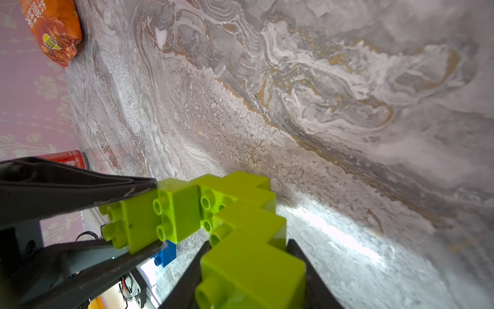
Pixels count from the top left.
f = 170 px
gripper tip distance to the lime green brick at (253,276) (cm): 3.9
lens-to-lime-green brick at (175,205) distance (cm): 10.7
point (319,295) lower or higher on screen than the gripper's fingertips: lower
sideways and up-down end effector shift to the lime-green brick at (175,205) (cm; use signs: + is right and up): (-4.5, 1.2)
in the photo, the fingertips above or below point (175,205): below
